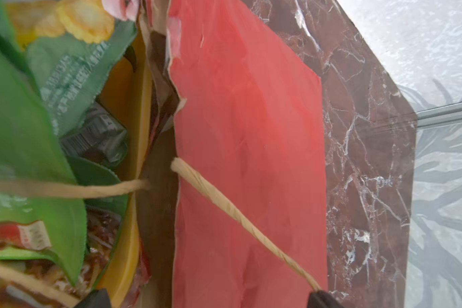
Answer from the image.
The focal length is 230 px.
The green packet at (x=15, y=149) sits toward which compass direction, east or west, if this photo was taken with the camera level and looking south?
a. west
b. east
b. east
Swinging the camera left or right: which one points it more at the green packet at (x=15, y=149)?
a. right
b. left
b. left
